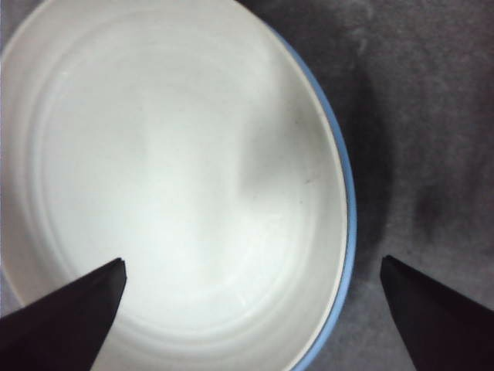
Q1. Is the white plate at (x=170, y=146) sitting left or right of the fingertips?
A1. left

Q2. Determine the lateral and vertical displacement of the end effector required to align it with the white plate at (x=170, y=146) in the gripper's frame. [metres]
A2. left 0.05 m; up 0.02 m

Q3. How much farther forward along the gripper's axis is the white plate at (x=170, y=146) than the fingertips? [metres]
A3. approximately 0.08 m

